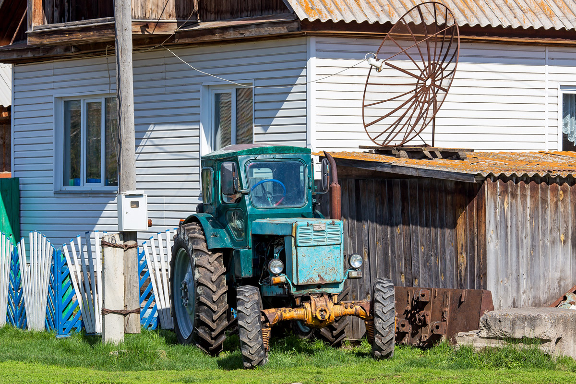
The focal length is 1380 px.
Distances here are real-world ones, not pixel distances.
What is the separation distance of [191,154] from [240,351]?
885cm

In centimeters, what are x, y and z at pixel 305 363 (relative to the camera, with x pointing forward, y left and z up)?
(1407, -17, -174)

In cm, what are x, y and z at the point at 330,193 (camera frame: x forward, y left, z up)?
(1527, -47, -1)

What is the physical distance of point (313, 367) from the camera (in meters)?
13.7

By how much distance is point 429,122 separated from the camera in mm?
19859

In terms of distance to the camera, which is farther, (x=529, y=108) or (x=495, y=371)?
(x=529, y=108)

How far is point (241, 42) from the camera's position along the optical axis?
22.9m

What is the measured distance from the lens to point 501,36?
2341 centimetres

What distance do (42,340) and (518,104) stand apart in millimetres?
9980

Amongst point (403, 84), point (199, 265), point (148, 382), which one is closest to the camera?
point (148, 382)

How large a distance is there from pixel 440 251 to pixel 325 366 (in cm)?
308

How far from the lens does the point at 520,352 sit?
13766 mm

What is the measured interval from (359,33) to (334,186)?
7.61 meters

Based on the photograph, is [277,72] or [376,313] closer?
[376,313]

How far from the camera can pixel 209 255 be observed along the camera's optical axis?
15.2 metres

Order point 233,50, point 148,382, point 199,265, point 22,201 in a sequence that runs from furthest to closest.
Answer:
point 22,201 > point 233,50 > point 199,265 > point 148,382

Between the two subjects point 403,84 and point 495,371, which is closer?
point 495,371

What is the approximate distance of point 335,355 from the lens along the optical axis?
1461 centimetres

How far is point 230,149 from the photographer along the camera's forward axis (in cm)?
1691

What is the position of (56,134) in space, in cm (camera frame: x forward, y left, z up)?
(2744, 458, 115)

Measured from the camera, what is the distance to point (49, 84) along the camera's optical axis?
2747 centimetres

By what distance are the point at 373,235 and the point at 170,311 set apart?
3323 mm

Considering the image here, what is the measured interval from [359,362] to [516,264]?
10.3 feet
